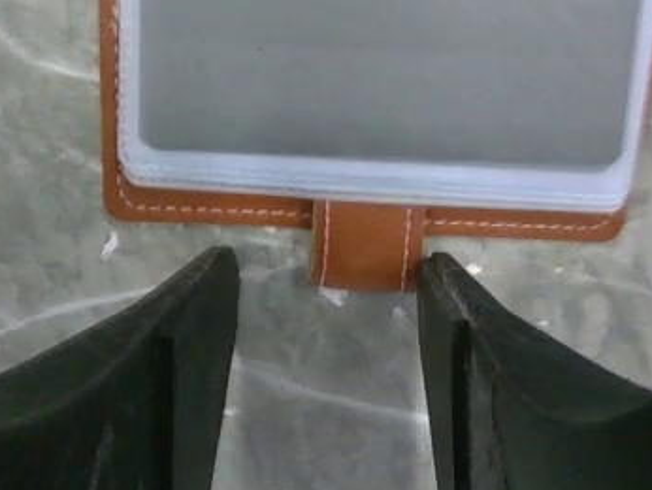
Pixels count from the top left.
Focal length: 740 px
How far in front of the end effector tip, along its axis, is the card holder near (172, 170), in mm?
5 millimetres along the approach axis.

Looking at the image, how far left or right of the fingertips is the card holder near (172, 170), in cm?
From here, 3.1 centimetres left.

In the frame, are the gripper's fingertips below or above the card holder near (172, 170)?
The gripper's fingertips appear below the card holder near (172, 170) in the frame.

